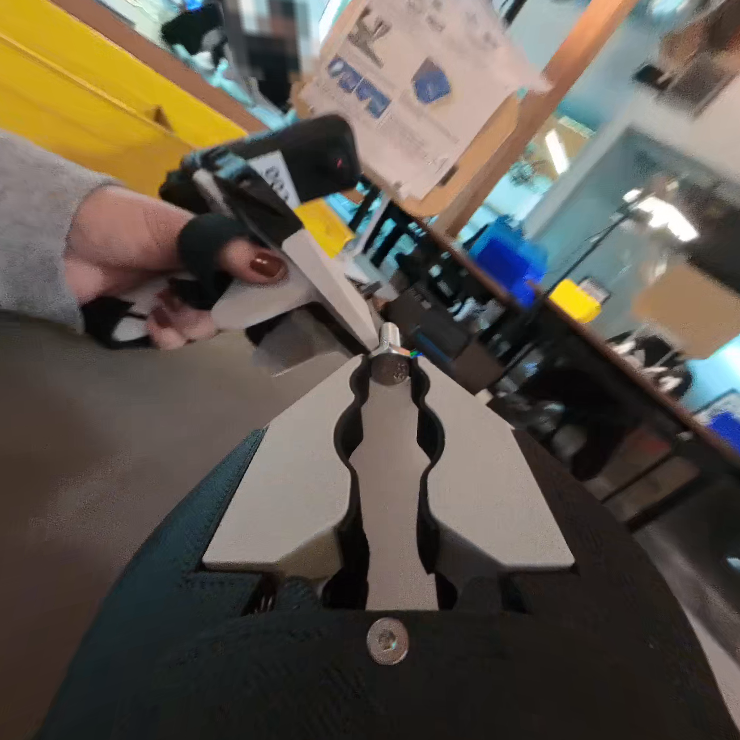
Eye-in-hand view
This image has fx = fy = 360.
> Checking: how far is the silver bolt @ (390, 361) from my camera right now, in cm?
14 centimeters
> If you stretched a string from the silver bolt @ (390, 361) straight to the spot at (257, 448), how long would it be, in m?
0.07 meters
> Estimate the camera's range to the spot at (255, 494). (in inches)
3 inches
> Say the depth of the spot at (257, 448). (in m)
0.09 meters
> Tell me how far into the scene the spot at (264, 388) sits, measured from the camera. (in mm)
293 millimeters
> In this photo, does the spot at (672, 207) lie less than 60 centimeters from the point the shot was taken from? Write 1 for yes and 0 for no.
0
